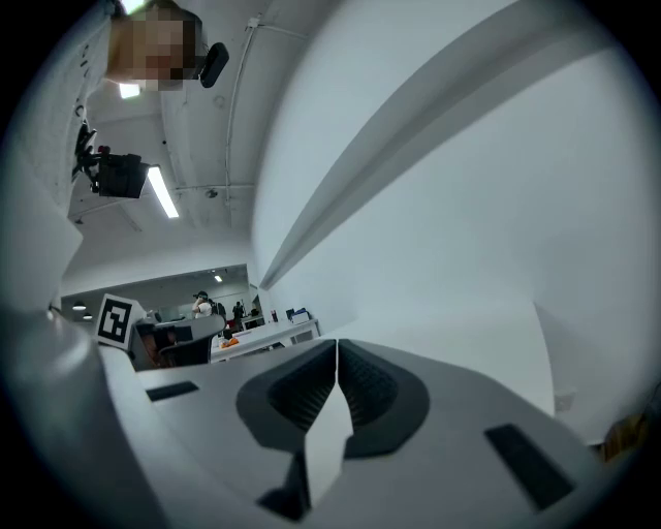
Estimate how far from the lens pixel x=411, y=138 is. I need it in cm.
46.3
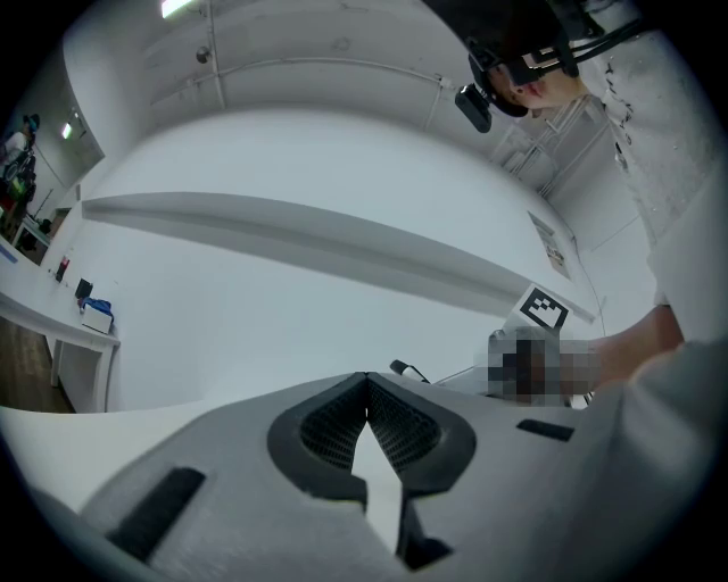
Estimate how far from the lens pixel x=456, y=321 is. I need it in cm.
66.9
